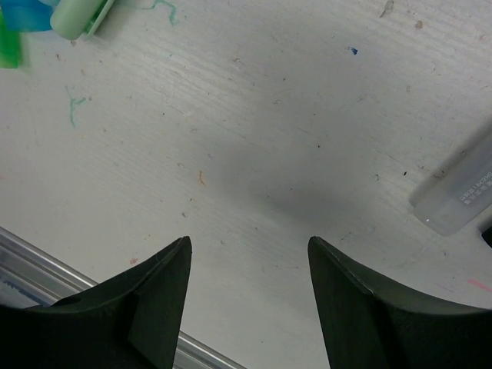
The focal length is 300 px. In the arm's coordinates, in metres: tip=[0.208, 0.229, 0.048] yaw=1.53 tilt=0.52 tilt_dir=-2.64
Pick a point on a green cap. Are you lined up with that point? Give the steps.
Green cap: pixel (12, 50)
Going straight down, the gripper lands at: (267, 194)
Offset right in the picture ≈ -0.159 m
Offset up in the picture ≈ 0.079 m
Picture right, in the arm's axes = (cos(yaw), sin(yaw)) = (cos(1.53), sin(1.53)) = (0.041, 0.999)
Picture up, in the arm's axes = (-sin(yaw), cos(yaw)) = (-0.999, 0.041)
Move = offset right × picture right + offset up × picture up = -0.159 × (0.041, 0.999) + 0.079 × (-0.999, 0.041) = (-0.085, -0.156) m
New position = tip + move = (0.208, 0.229) + (-0.085, -0.156) = (0.123, 0.073) m
Length of the move = √((-0.085)² + (-0.156)²) = 0.178 m
Lined up (within 0.02 m)? 0.178 ≥ 0.02, so no
